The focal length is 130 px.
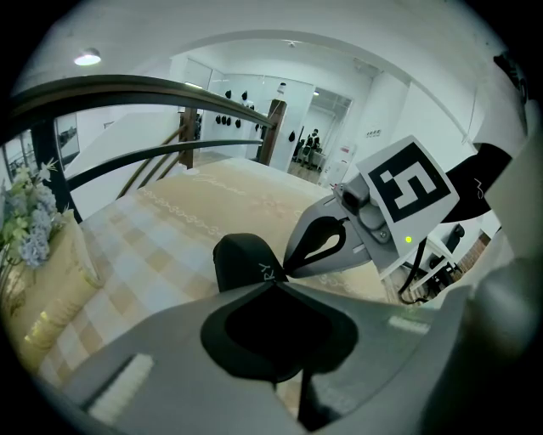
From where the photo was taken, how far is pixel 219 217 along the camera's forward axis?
23.4 centimetres

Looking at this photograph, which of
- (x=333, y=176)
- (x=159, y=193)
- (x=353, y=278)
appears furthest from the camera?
(x=333, y=176)

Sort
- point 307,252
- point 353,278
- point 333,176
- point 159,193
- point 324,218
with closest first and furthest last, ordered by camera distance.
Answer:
point 324,218
point 307,252
point 353,278
point 159,193
point 333,176

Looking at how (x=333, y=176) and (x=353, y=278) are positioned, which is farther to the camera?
(x=333, y=176)

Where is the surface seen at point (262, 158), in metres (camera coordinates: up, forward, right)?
(0.660, 1.353, -0.104)

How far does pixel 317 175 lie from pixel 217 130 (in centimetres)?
345.1

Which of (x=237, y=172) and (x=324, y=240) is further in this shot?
(x=237, y=172)

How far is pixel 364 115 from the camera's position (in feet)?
6.034

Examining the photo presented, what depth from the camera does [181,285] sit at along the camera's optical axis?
12.2 centimetres

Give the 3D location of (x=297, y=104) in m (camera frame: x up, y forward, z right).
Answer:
(2.636, 2.402, 0.613)

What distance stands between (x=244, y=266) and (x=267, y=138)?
4.711 ft

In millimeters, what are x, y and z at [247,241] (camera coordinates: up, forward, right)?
(-25, 131, -25)

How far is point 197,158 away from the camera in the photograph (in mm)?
2762

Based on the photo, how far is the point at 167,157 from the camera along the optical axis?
1.553m

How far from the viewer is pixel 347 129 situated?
88.93 inches

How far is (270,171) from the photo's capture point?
552 millimetres

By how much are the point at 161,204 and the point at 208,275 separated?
188 mm

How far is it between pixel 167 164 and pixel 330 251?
8.049ft

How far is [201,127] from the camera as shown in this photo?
301.9cm

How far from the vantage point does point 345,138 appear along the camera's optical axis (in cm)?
189.2

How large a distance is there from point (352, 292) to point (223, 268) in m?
0.203

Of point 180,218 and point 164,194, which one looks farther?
point 164,194

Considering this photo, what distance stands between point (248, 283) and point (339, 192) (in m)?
0.132
